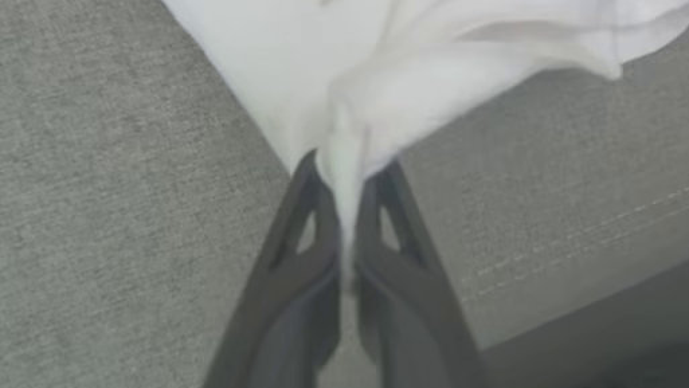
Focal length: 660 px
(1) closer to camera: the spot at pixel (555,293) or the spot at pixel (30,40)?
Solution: spot at pixel (30,40)
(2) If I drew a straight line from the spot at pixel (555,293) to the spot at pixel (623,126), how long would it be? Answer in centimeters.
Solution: 5.9
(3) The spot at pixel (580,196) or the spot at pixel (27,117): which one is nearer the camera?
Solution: spot at pixel (27,117)
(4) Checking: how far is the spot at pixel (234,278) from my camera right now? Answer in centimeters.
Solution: 18.0
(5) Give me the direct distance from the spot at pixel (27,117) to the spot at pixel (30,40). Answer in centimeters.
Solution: 2.0
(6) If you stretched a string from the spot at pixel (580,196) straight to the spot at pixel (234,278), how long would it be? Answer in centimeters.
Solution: 11.2
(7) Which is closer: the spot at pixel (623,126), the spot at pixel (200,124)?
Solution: spot at pixel (200,124)
